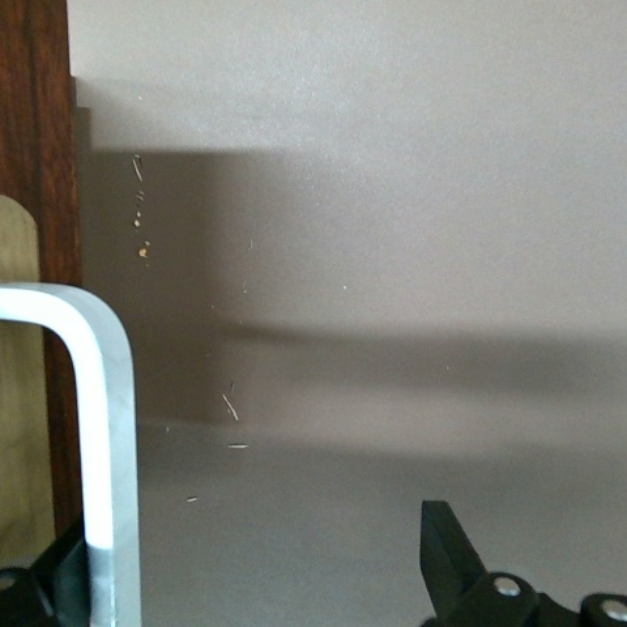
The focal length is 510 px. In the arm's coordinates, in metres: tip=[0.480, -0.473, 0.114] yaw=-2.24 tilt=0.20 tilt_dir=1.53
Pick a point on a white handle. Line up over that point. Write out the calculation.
White handle: at (93, 333)
Spot straight below the gripper: (321, 385)
Error right in the image ≈ -0.030 m
Error up in the image ≈ 0.068 m
Image right, in the arm's axes = (cos(yaw), sin(yaw)) = (cos(-2.24), sin(-2.24)) = (-0.620, -0.784)
Image up, in the arm's axes = (-sin(yaw), cos(yaw)) = (0.784, -0.620)
Move = error right · image right + error up · image up = -0.030 · (-0.620, -0.784) + 0.068 · (0.784, -0.620) = (0.072, -0.019) m
New position = tip + move = (0.480, -0.473) + (0.072, -0.019) = (0.552, -0.492) m
Distance to move = √(0.072² + (-0.019)²) = 0.074 m
Already lined up (within 0.02 m)? 0.074 ≥ 0.02, so no
